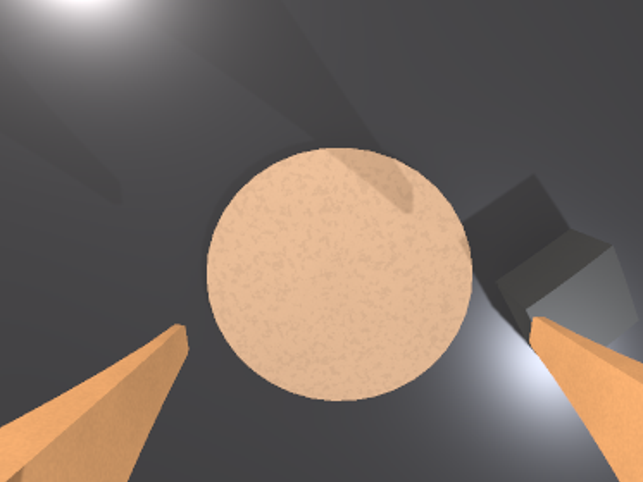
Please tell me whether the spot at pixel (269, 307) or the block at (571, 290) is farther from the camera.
The spot at pixel (269, 307) is deeper.
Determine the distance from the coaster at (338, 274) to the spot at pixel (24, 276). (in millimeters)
approx 141 mm
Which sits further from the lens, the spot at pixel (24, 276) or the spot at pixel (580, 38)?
The spot at pixel (24, 276), it's more distant.
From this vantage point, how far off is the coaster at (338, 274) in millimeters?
146 mm, roughly.
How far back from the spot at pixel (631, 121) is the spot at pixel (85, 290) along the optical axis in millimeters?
That's about 26 mm.
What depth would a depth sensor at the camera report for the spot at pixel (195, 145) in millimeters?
About 142 mm.
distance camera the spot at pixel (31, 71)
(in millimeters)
It's about 138 mm away.
